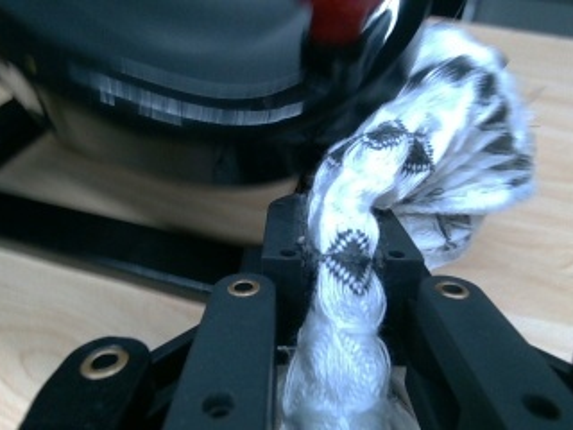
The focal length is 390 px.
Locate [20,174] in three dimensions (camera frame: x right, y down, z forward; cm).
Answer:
(-16.5, -2.5, 24.3)

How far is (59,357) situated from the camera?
161mm

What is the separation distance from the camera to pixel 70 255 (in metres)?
0.193

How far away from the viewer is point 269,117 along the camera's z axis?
0.103 m

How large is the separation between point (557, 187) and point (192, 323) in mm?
220

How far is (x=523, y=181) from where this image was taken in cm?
10.7

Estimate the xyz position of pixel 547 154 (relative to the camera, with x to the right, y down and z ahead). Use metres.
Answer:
(0.170, -0.039, 0.249)

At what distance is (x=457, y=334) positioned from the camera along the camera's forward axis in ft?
0.197

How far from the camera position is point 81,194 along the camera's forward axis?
0.229 m

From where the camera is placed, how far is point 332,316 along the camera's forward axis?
0.074m

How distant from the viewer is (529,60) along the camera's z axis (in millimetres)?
348

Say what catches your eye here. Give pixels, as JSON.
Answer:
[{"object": "white rope", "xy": [348, 296]}]

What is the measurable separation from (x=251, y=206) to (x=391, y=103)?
0.440 feet

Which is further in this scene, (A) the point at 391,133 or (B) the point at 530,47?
(B) the point at 530,47

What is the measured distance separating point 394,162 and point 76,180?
0.216 metres

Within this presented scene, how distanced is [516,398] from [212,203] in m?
0.191

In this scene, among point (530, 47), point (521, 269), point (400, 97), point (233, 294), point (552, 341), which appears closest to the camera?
point (233, 294)

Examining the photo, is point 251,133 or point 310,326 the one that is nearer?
point 310,326
